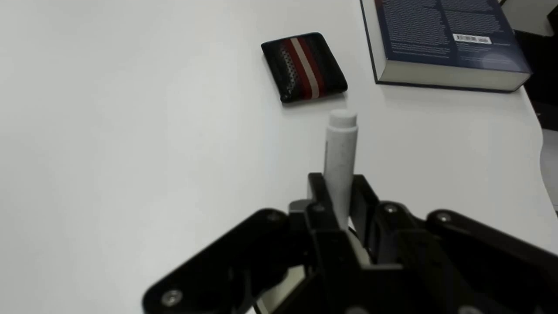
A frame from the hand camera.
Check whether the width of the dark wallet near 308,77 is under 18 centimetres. yes
